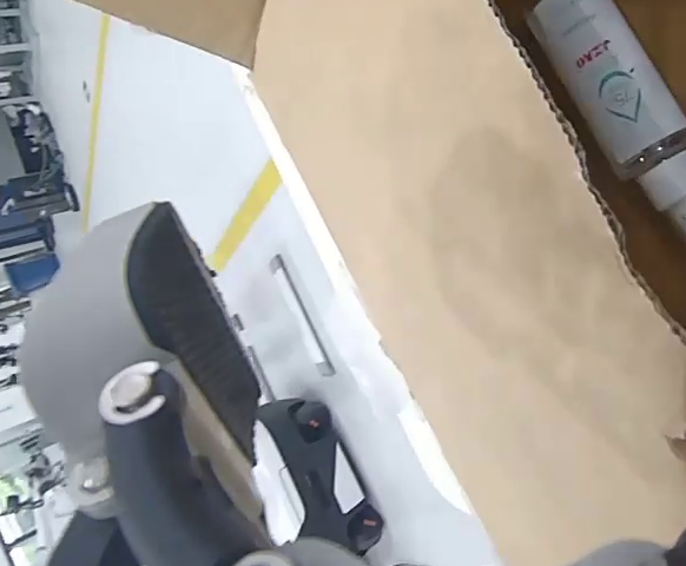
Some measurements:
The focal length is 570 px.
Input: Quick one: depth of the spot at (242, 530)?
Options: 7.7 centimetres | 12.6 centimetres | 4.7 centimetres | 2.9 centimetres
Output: 7.7 centimetres
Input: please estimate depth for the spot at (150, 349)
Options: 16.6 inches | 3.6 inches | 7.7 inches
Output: 3.6 inches
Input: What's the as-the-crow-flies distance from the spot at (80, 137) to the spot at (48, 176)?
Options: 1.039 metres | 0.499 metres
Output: 1.039 metres
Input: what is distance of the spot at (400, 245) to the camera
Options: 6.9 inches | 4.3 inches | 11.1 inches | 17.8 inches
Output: 6.9 inches
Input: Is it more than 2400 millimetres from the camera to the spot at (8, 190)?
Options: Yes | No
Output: Yes
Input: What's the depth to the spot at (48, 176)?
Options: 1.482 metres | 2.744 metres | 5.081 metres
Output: 5.081 metres
